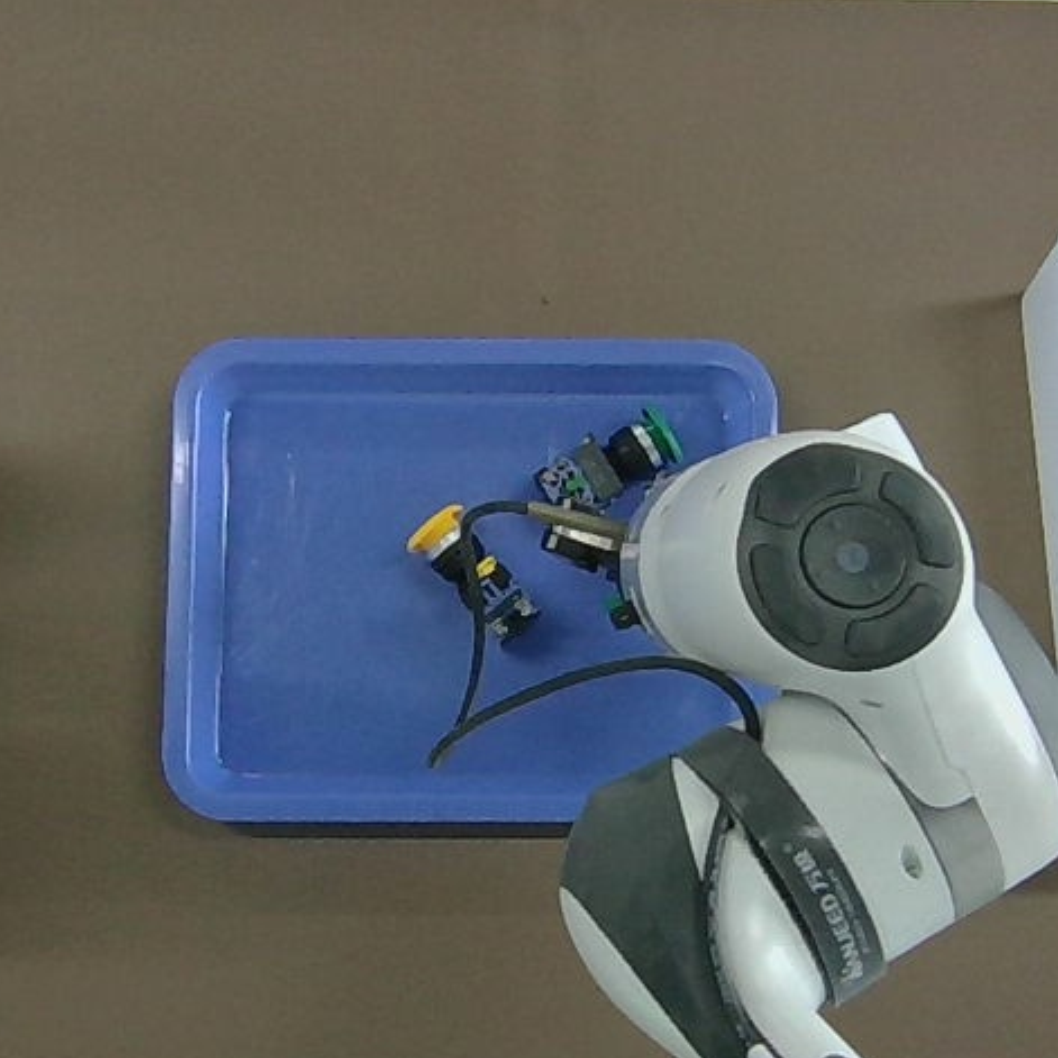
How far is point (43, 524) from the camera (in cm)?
88.5
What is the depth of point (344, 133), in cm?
92.2
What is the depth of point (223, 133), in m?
0.922
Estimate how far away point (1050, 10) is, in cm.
93.2
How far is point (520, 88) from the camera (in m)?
0.925
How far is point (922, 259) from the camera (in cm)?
91.3
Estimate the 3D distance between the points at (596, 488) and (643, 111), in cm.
24.2
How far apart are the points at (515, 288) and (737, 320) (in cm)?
13.1
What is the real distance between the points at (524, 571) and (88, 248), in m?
0.318
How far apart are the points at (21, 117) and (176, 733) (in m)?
0.386
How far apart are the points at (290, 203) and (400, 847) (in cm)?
38.1
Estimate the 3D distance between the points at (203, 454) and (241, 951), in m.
0.278
